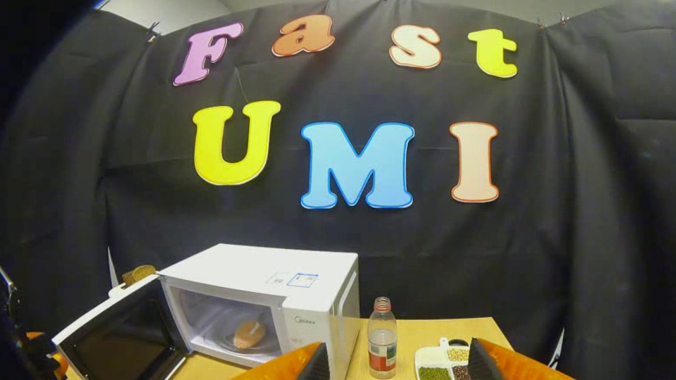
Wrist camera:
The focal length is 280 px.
- Where along the depth axis is pixel x=498, y=293, counting from the camera?
1. 29.4 inches 2. 48.5 inches
- 1
- How far is pixel x=416, y=250 from me, looking through this camera?
1. 32.0 inches 2. 68.8 inches
- 1
- the depth at pixel x=329, y=250?
1. 15.6 inches 2. 33.7 inches
- 2
- Estimate the distance between the camera and pixel x=533, y=191.
1. 28.6 inches 2. 115.9 inches 3. 45.6 inches 4. 72.7 inches
- 1
- Estimate the camera's range to pixel x=459, y=225.
1. 51.7 inches 2. 31.2 inches
- 2
- What depth does the camera see pixel x=328, y=98 at?
1. 33.4 inches 2. 68.5 inches 3. 140.5 inches 4. 288.4 inches
- 1
